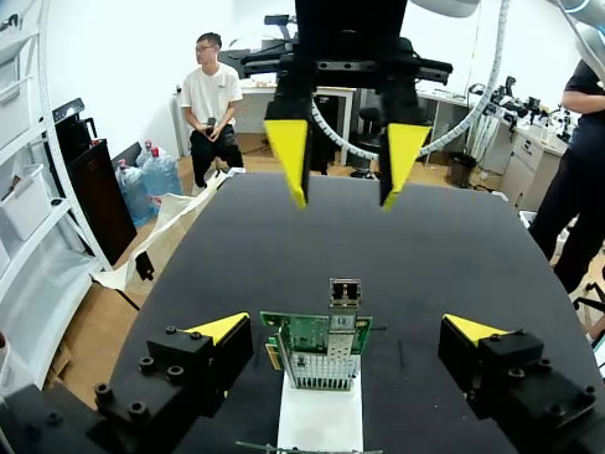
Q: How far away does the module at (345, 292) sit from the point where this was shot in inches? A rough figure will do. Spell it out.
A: Five inches.
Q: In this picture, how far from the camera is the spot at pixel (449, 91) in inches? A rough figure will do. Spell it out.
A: Eighty-four inches.
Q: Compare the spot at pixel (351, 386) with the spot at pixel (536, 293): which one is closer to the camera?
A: The spot at pixel (351, 386).
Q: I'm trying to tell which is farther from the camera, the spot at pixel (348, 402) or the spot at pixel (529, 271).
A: The spot at pixel (529, 271).
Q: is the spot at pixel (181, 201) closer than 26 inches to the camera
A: No.
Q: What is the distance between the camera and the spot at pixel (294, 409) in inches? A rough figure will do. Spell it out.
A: Eight inches.
